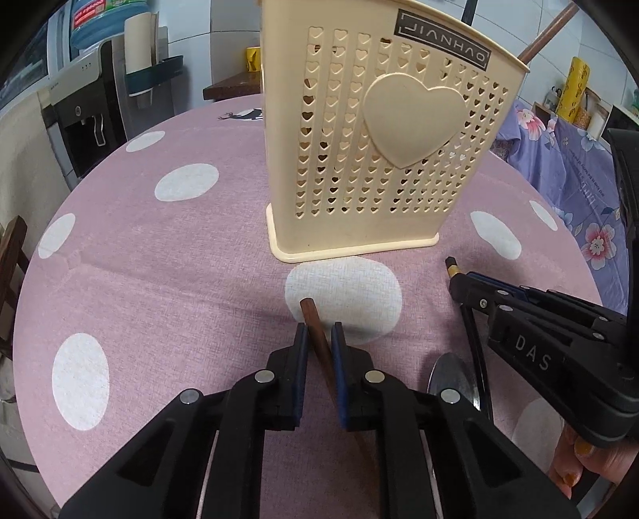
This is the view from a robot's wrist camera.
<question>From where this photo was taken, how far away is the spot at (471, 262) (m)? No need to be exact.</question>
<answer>0.17 meters</answer>
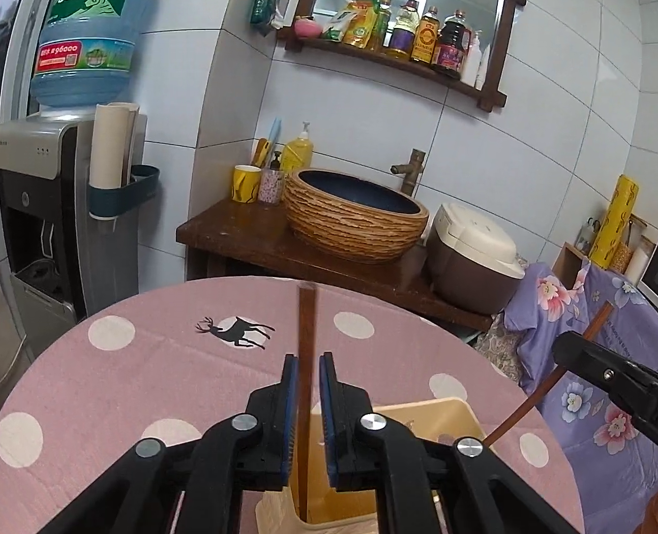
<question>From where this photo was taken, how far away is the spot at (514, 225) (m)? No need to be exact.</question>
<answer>1.03 meters</answer>
